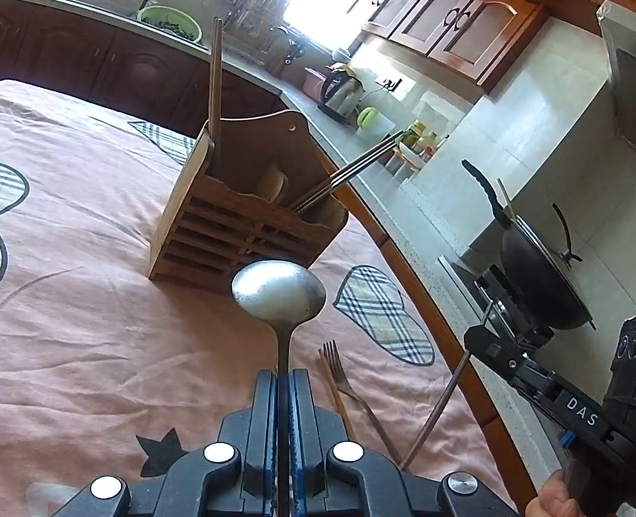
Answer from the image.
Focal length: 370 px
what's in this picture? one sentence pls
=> A gripper holds a metal spoon upright above a pink cloth with a wooden utensil holder and a fork on it, with a kitchen counter, stove and wok behind.
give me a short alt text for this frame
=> Gripper holding a metal spoon near a wooden utensil holder in a kitchen.
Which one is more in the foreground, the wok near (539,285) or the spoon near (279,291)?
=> Between the wok near (539,285) and the spoon near (279,291), the one closer to the camera is the spoon.
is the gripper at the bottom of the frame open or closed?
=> Closed on a spoon handle
